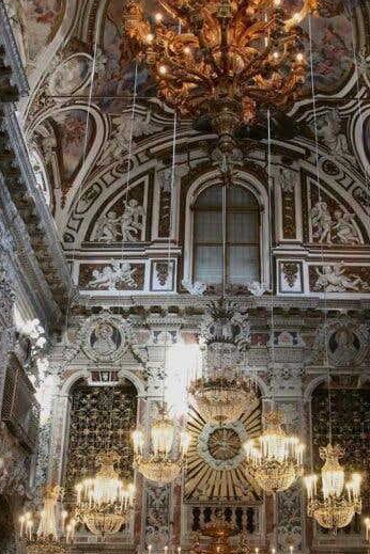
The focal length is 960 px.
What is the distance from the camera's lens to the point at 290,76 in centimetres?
1102

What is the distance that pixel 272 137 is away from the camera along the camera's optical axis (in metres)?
19.4

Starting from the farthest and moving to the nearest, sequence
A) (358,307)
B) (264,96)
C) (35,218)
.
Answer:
(358,307) > (35,218) > (264,96)

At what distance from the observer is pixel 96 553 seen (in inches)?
661

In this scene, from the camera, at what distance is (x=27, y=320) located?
16.8m

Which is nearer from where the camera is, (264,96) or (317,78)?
(264,96)

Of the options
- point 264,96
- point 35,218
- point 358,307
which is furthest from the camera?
point 358,307

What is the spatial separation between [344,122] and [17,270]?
6.97 m

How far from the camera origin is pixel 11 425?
15.0 meters

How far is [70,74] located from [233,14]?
6871mm

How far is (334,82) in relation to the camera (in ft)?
57.9

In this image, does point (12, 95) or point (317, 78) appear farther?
point (317, 78)

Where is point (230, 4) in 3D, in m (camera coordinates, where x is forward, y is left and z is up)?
(10.53, -0.50, 2.96)

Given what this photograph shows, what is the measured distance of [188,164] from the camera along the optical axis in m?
20.0

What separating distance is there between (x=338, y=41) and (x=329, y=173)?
3.46 m

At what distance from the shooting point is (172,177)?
19826 mm

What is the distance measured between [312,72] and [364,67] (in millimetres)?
987

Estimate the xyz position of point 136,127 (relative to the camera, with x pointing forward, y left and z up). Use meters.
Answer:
(19.02, 0.95, 2.94)

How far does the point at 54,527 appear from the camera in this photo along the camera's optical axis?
1186 cm

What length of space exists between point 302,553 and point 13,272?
698cm

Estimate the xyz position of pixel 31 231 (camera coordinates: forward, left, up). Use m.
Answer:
(15.95, 2.53, 0.75)

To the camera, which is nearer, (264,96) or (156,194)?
(264,96)

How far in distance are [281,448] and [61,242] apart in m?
7.53
